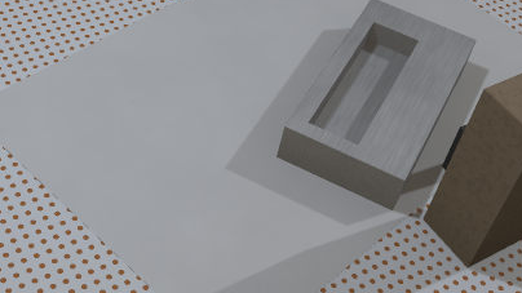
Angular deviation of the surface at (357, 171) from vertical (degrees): 0
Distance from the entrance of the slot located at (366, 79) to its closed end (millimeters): 20
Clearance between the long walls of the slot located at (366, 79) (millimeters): 42
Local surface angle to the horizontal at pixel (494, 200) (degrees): 90
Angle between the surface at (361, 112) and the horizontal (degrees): 0
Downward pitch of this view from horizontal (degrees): 46
